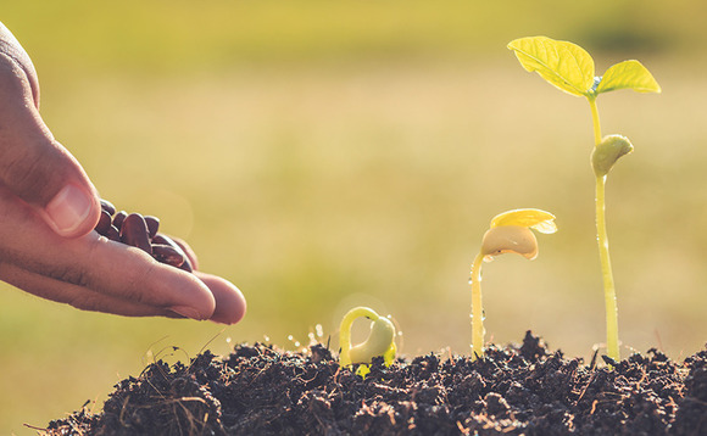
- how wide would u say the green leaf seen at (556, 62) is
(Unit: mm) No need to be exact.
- 15 mm.
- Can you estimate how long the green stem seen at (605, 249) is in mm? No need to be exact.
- 92 mm.
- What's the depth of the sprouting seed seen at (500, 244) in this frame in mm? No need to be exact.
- 349 mm.
